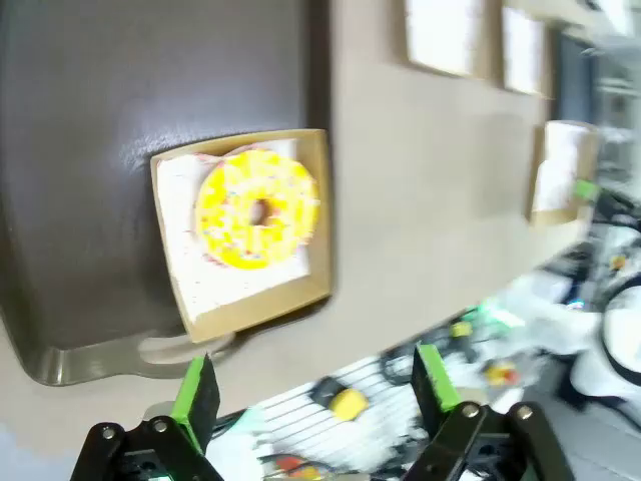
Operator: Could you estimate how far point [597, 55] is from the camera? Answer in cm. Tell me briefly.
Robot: Maybe 57.9 centimetres.
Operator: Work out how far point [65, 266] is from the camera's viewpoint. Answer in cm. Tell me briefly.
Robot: Somewhere near 23.0 centimetres.
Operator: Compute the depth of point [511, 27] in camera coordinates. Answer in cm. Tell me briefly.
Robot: Looks like 41.2 centimetres.
